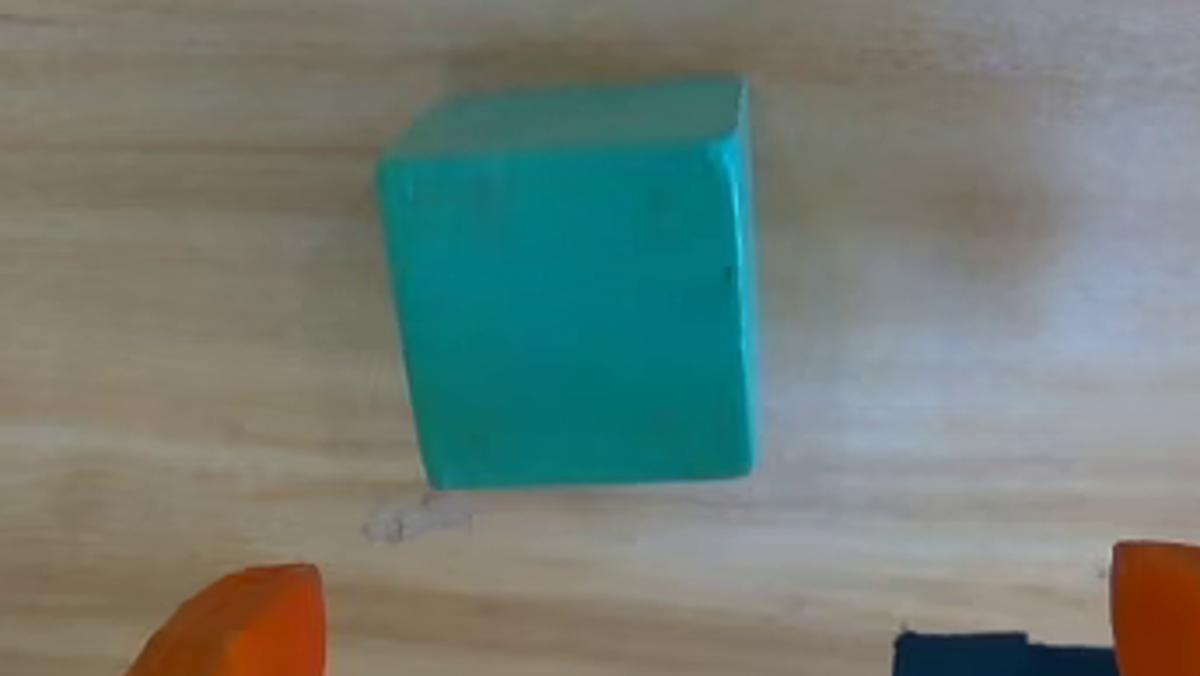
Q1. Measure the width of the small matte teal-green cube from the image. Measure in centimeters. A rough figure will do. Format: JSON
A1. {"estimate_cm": 4}

